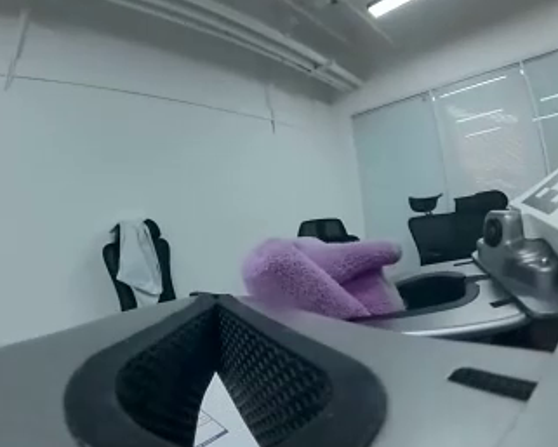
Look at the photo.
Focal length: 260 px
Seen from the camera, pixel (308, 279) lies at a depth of 0.13 m.
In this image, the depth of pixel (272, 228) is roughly 2.64 m.
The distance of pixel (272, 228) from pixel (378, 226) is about 1.53 m.
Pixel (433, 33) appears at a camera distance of 2.59 m.
